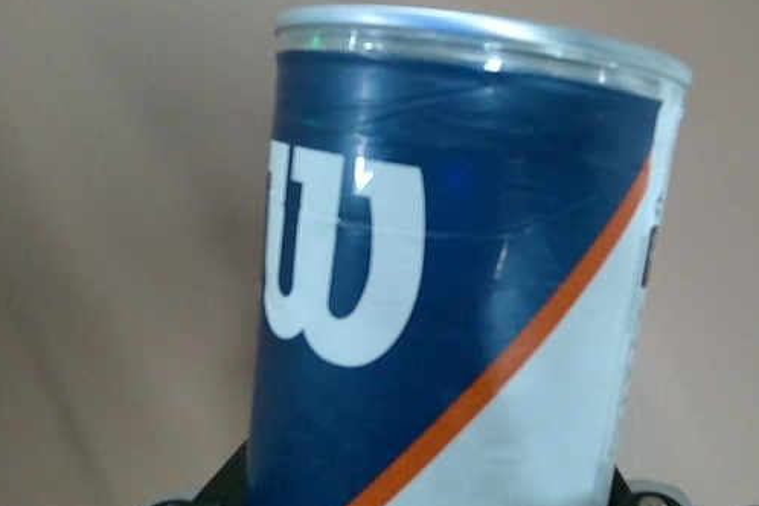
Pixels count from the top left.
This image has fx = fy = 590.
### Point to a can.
(461, 317)

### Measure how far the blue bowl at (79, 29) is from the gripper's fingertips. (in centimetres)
blue bowl not found

